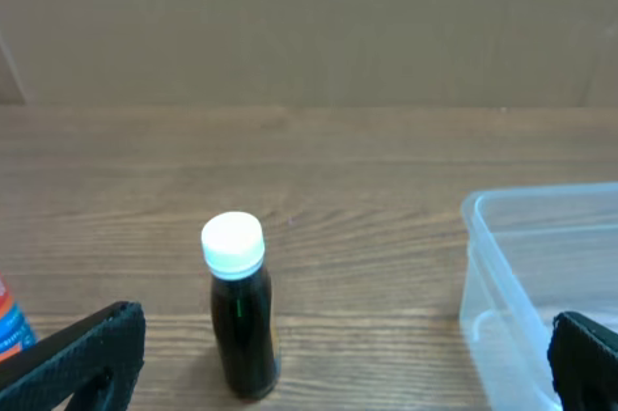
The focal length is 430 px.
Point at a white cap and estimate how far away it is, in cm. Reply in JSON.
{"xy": [232, 232], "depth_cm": 20.5}
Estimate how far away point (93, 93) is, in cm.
59.5
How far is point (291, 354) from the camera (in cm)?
27.5
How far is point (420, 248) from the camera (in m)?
0.364
